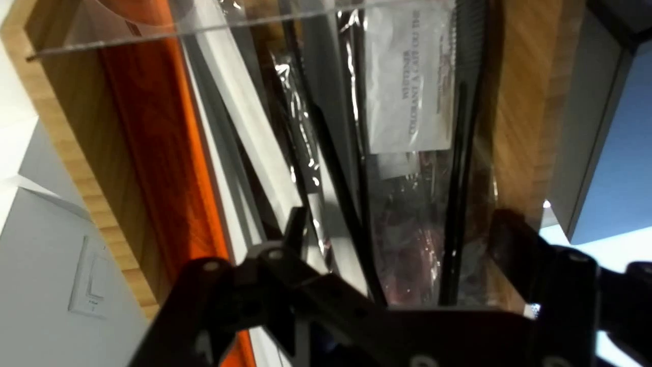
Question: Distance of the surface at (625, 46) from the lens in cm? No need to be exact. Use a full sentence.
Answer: The distance from the camera to the surface at (625, 46) is 14 cm.

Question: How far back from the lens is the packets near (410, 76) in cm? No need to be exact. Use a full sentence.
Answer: Relative to the camera, the packets near (410, 76) sit at a depth of 16 cm.

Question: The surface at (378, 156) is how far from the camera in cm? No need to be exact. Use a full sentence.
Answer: The surface at (378, 156) appears at a camera distance of 17 cm.

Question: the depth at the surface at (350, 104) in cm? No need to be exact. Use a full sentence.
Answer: In camera coordinates, the surface at (350, 104) has a depth of 16 cm.

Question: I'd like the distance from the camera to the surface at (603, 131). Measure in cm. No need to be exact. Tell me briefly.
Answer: The surface at (603, 131) sits 18 cm from the camera.

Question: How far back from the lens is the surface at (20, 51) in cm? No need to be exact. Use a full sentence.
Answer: The distance from the camera to the surface at (20, 51) is 10 cm.

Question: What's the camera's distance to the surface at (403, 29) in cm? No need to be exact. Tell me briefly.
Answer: The scene depth at the surface at (403, 29) is 15 cm.

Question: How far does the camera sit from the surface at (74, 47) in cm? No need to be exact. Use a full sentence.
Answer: The distance between the lens and the surface at (74, 47) is 11 cm.

